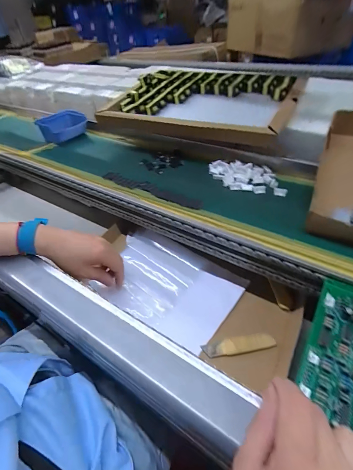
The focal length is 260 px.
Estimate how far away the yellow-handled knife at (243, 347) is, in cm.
35.2
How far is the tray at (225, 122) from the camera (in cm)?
56.6
